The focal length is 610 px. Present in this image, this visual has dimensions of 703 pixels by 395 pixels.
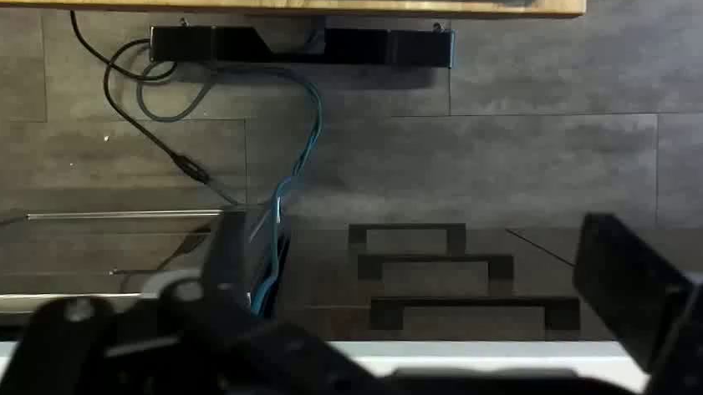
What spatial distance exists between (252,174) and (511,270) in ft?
2.257

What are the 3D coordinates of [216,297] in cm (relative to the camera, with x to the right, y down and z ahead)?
(-2.5, 1.9, 11.3)

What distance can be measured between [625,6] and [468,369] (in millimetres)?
1134

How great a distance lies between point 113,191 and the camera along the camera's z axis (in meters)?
1.393

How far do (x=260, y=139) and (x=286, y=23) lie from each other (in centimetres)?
57.1

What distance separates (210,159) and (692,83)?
1091 mm

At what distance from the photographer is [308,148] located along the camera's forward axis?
1389 millimetres

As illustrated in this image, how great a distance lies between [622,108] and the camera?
4.678ft

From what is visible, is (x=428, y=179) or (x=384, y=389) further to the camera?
(x=428, y=179)

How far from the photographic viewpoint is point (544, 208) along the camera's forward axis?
4.742 ft

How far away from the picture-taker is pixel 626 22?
1.403 meters

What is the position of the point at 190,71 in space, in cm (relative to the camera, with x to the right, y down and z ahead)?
(-37.2, -29.1, 137.3)

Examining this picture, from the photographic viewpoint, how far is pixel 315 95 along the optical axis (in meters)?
1.386

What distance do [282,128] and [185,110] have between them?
0.748ft

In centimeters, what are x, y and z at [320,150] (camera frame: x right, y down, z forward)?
(-7.3, -10.8, 140.4)

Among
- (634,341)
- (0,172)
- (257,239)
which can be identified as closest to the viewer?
(634,341)

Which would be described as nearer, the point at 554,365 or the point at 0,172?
the point at 554,365

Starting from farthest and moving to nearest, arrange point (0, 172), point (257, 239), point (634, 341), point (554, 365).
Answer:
point (0, 172)
point (257, 239)
point (554, 365)
point (634, 341)

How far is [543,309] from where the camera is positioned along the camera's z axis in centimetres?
66.9

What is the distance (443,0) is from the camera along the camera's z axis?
0.607m

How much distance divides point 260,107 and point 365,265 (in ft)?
2.008

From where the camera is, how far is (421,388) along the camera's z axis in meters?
0.093

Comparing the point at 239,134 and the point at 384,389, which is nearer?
the point at 384,389
